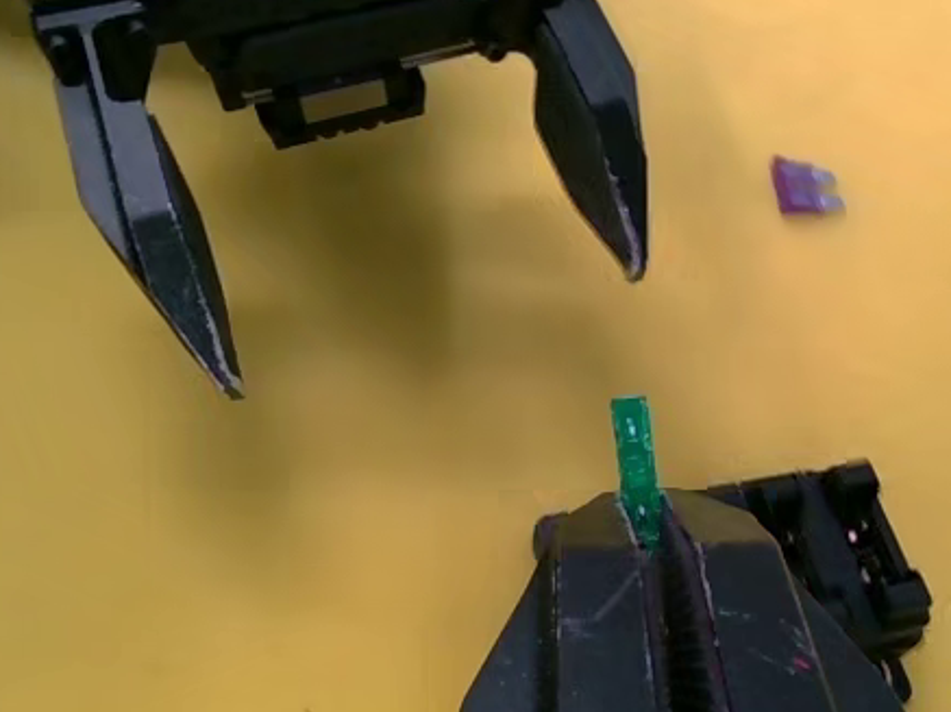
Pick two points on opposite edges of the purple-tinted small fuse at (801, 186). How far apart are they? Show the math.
Real size ≈ 1.7 cm
Edge pixels: (775, 186), (832, 186)
Size in the image = 832 − 775 = 57 px
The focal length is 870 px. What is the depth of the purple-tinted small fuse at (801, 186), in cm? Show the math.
Depth = focal length × real size / size in the image = 870 × 1.7 / 57 = 25.9 cm
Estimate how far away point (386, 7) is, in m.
0.17
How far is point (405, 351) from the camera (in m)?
0.20
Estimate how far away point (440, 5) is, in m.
0.18
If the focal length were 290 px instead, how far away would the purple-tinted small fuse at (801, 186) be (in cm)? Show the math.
Depth = focal length × real size / size in the image = 290 × 1.7 / 57 = 8.6 cm
